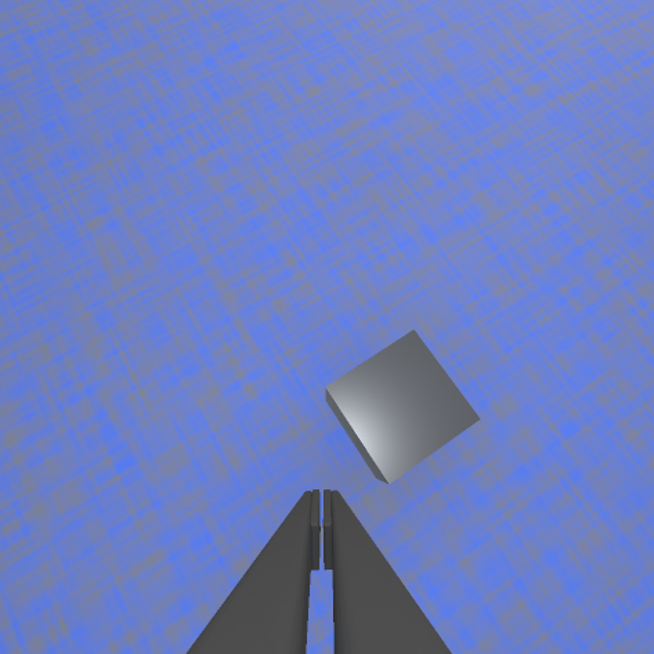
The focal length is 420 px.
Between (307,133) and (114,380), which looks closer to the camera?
(114,380)

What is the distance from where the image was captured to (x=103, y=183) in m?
0.154

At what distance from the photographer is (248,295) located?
0.140 m

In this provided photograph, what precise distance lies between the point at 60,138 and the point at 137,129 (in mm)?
29

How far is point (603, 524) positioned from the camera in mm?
119

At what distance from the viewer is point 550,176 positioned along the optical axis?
154 millimetres

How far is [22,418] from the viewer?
0.128 meters

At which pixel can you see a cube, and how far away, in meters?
(398, 407), 0.102 meters

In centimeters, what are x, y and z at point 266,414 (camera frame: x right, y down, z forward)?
(-1.9, 2.7, 12.9)

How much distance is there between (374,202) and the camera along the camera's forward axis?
0.495 ft

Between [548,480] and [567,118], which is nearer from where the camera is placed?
[548,480]

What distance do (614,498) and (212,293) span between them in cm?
13.9

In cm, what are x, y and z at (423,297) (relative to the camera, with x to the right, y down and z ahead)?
(3.3, -1.0, 14.0)

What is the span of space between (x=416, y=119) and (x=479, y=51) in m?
0.044

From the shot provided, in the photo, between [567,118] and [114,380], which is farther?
[567,118]

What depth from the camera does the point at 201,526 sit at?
0.391ft

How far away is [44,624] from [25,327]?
0.087m

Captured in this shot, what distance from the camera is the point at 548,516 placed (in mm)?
120
